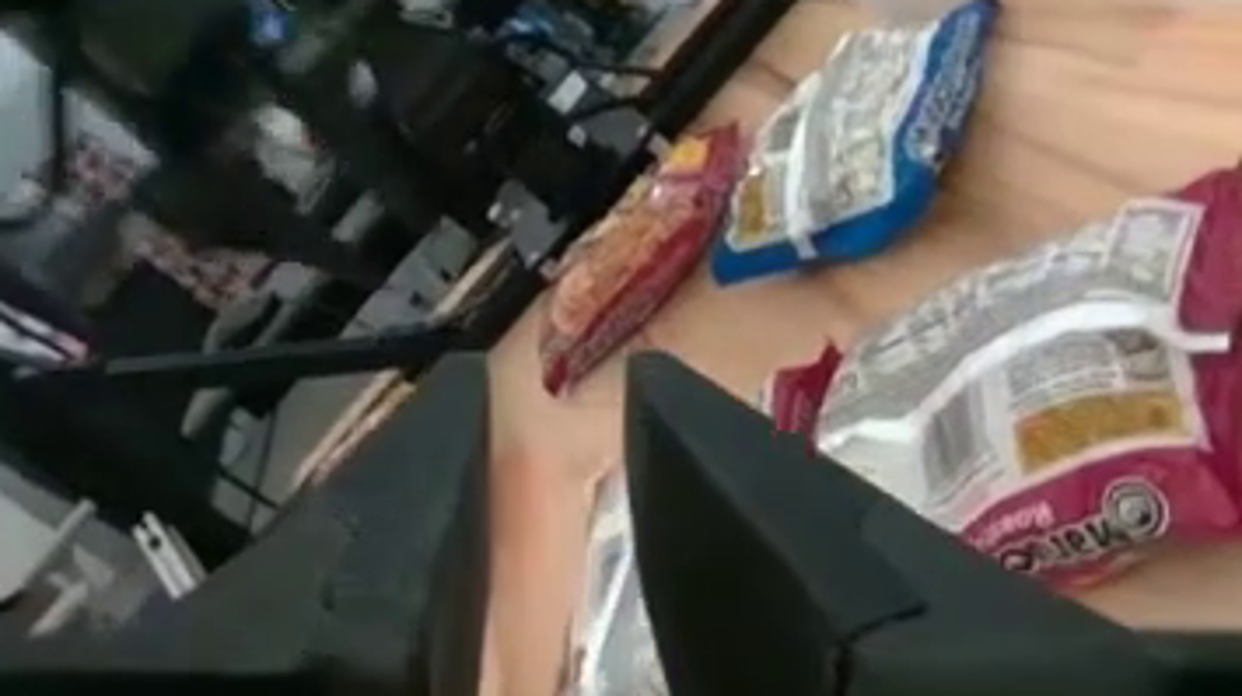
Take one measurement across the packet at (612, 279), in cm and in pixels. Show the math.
True size ~ 15.5 cm
Endpoints: (539, 353), (740, 153)
Apparent size = sqrt((740 - 539)**2 + (353 - 153)**2) = 284 px
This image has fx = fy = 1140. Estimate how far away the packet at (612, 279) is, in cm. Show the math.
Distance from the camera = focal length * true size / apparent size = 1140 * 15.5 / 284 = 62.2 cm
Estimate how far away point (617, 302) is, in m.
0.600
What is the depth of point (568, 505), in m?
0.539
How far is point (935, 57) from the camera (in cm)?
47.3
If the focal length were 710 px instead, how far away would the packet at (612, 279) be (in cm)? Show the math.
Distance from the camera = focal length * true size / apparent size = 710 * 15.5 / 284 = 38.8 cm
